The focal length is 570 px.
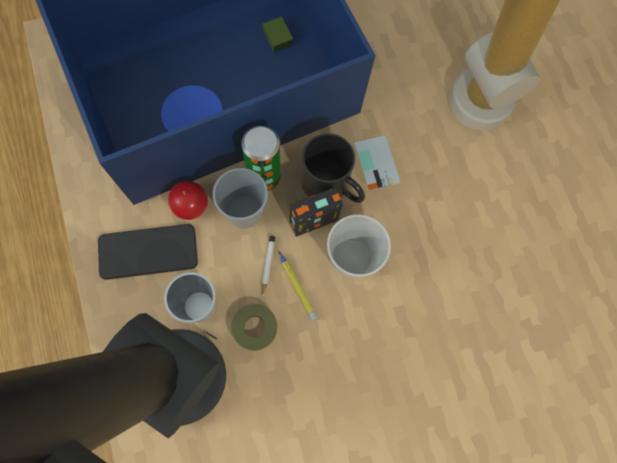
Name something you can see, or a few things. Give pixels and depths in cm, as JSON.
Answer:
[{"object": "cup", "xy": [358, 246], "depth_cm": 88.7}, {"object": "box", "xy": [315, 211], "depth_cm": 81.4}, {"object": "mug", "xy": [329, 165], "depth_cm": 92.2}, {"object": "pencil", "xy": [268, 263], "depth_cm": 87.0}]

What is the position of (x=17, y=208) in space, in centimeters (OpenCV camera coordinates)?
(-91.4, -7.1, 178.3)

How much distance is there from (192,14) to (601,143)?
2.405ft

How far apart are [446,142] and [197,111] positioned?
41.5cm

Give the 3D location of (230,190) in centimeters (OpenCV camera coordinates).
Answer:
(-11.9, -6.2, 87.1)

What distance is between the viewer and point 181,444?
2.635ft

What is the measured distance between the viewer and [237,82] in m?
0.958

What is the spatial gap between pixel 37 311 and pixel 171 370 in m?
1.277

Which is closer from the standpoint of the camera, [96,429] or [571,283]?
[96,429]

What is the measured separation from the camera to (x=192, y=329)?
847 millimetres

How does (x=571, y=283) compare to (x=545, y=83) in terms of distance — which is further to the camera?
(x=545, y=83)

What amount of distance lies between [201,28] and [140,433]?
0.665 meters

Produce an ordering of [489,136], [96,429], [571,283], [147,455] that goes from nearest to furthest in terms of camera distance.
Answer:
[96,429] < [147,455] < [571,283] < [489,136]

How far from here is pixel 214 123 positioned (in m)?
0.766

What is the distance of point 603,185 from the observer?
93.5cm

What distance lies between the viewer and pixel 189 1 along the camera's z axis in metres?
0.966

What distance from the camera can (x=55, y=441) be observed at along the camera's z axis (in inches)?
14.24

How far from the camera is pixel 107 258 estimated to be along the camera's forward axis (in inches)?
33.97
